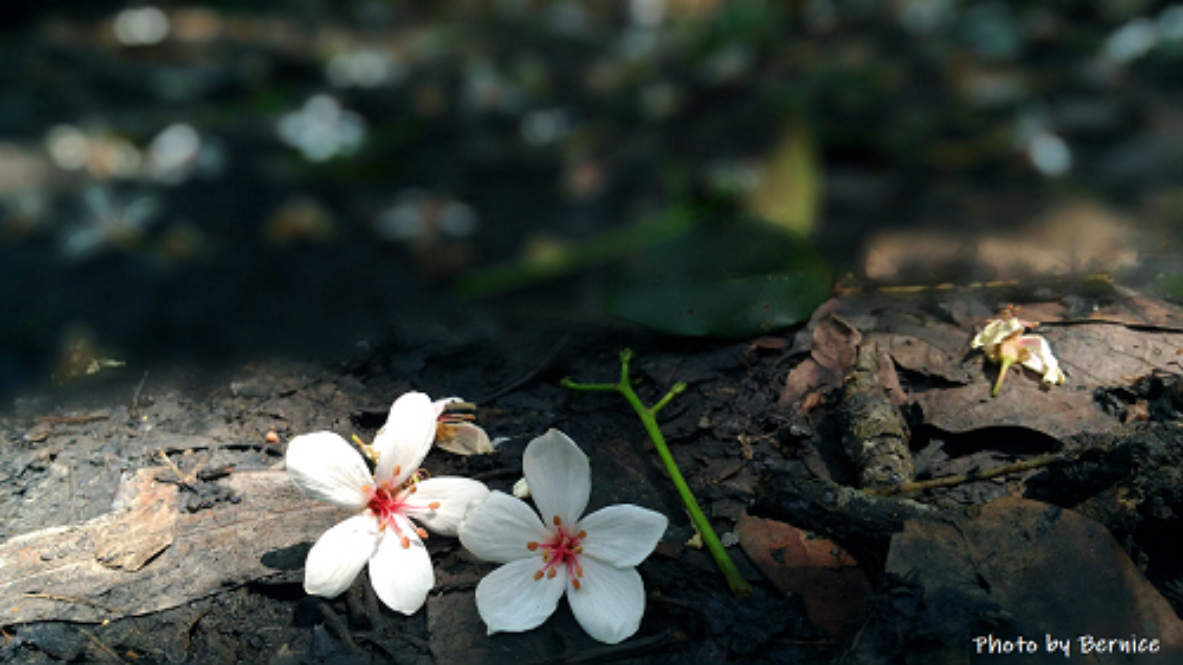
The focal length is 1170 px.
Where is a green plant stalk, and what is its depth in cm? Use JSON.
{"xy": [670, 467], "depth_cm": 25.0}
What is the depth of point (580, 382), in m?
0.289
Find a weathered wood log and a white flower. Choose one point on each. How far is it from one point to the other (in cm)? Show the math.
Weathered wood log: pixel (874, 427), depth ~ 25.1 cm
White flower: pixel (379, 505), depth ~ 24.2 cm
Gap across the image ~ 10.6 cm
Depth gap = 25.1 - 24.2 = 0.9 cm
Straight-line distance = sqrt(gap across the image**2 + depth gap**2) = sqrt(10.6**2 + 0.9**2) = 10.6 cm
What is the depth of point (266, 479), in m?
0.263
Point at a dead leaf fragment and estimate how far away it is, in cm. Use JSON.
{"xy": [807, 571], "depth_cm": 23.3}
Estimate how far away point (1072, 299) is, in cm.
30.5
